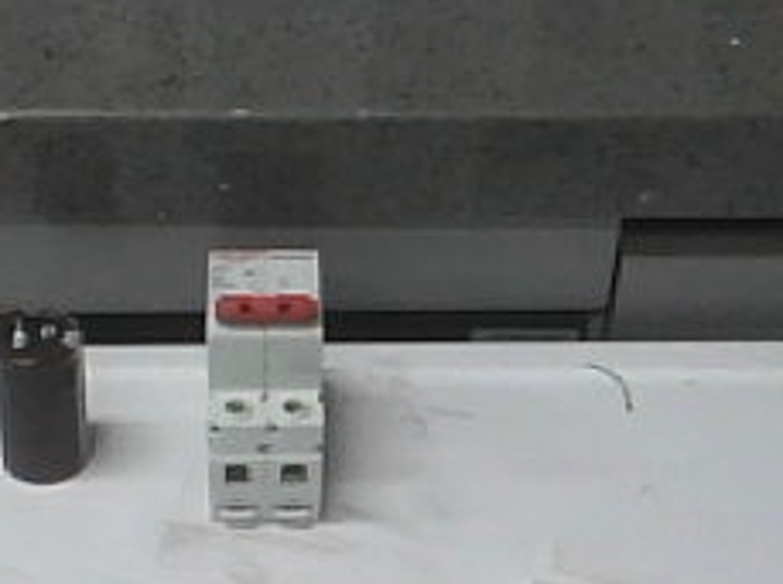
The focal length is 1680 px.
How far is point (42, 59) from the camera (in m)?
0.571
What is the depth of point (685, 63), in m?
0.560
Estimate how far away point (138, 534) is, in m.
0.533
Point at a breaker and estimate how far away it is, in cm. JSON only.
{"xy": [261, 295], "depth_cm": 50.7}
